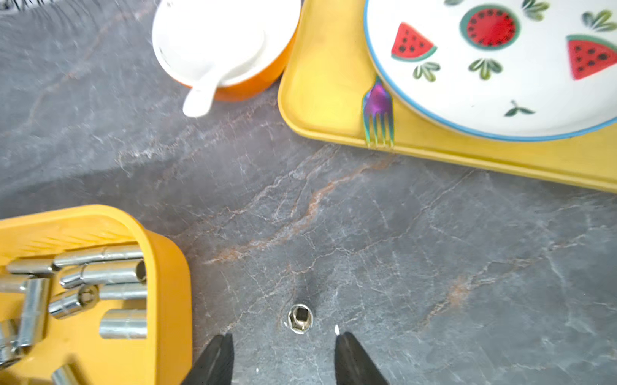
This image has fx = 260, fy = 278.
Find the distance between the spot at pixel 316,109 and the camera. Answer in centimetres. Leave out the unit.
22

Find the distance between the spot at pixel 35,48 and the camera. Answer in centimetres. Leave out the unit.
28

Find the distance between the spot at pixel 260,131 and the camera. Answer in centimetres. Leave out the unit.
23

Find the distance between the spot at pixel 496,297 and the camera. Answer in centimetres. Leave out the unit.
18

